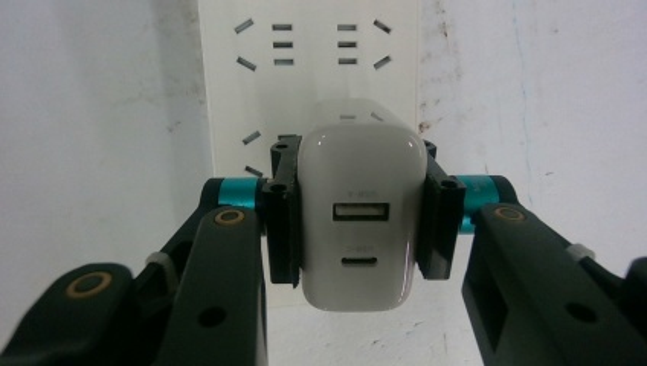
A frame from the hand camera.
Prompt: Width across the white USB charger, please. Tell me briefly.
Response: I'd estimate 3.1 cm.

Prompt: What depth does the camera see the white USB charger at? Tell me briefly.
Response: I'd estimate 8.8 cm.

